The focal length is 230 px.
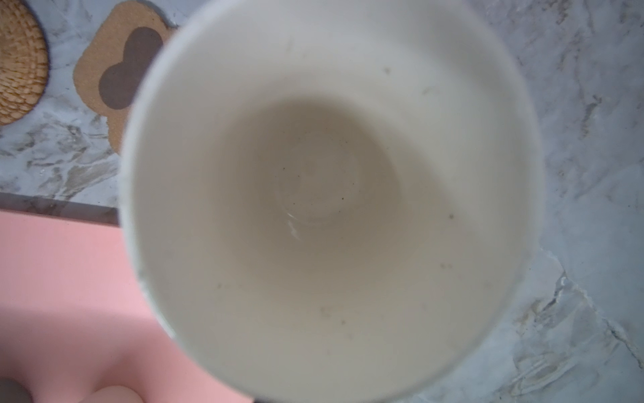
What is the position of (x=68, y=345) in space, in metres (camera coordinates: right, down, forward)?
(-0.233, 0.127, 0.212)

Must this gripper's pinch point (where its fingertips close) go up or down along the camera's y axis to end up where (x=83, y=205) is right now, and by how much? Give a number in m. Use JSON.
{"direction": "up", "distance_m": 0.046}

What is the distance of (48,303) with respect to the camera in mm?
206

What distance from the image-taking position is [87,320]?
20.9 cm

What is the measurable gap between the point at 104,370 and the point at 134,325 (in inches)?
2.13

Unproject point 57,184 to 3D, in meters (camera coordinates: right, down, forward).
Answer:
(-0.226, -0.012, 0.197)

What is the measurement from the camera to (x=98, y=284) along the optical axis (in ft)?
0.674

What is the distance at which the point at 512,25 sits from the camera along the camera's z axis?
190mm

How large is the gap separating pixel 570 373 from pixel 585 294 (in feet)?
0.262

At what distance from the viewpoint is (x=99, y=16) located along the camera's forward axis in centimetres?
18.2

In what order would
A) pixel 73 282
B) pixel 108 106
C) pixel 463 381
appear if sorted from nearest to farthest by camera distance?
1. pixel 108 106
2. pixel 73 282
3. pixel 463 381

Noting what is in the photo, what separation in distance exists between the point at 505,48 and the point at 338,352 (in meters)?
0.256

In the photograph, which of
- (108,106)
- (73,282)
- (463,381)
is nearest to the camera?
(108,106)

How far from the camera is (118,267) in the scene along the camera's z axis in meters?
0.204

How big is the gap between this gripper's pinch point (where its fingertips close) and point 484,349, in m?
0.228

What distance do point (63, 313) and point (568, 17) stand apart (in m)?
0.507

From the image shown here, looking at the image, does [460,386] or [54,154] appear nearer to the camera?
[54,154]

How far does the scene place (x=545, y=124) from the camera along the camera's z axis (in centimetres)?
20.0

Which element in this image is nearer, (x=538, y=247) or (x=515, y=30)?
(x=515, y=30)

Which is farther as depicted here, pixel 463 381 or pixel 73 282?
pixel 463 381

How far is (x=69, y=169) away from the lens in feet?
0.641

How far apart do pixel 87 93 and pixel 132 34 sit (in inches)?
2.30

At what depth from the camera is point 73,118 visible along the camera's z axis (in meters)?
0.191

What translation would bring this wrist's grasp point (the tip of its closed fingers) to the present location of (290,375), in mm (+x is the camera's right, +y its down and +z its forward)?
(-7, -8, -36)

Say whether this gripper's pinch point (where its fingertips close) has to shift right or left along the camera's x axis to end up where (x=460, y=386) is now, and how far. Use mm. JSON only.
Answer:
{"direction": "right", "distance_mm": 144}

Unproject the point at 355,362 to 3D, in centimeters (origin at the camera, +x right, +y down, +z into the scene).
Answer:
(1.1, 4.3, 6.5)

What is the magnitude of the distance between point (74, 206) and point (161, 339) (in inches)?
5.33
